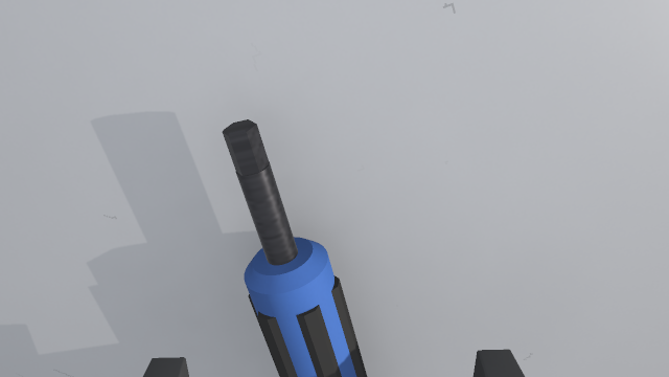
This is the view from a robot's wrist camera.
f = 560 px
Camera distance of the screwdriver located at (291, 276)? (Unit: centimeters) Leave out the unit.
12.7
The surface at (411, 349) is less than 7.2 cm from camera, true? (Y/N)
N
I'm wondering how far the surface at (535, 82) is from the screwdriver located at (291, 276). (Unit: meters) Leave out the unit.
0.071
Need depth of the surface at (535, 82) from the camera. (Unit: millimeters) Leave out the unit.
126
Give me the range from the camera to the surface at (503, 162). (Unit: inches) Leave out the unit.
5.3
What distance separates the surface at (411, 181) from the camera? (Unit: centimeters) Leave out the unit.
13.7
